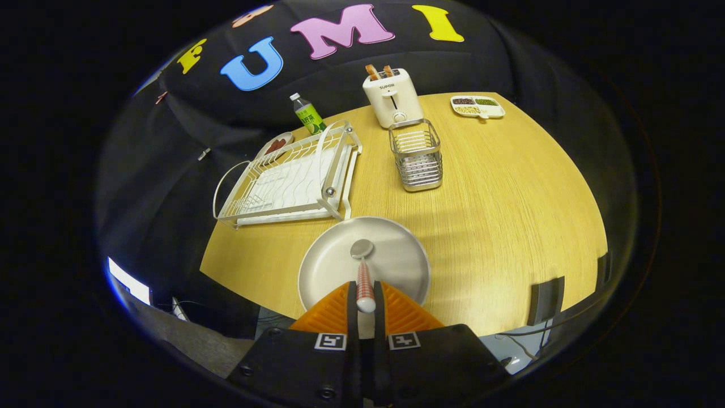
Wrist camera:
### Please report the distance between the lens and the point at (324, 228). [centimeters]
Approx. 34 cm.

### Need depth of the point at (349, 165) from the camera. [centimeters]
Approx. 40 cm.

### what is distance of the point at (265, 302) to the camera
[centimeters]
Approx. 29 cm.

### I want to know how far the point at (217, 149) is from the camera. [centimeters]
Approx. 77 cm.

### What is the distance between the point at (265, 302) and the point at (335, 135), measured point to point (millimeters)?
Approx. 515 mm.

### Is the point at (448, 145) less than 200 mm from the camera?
No.

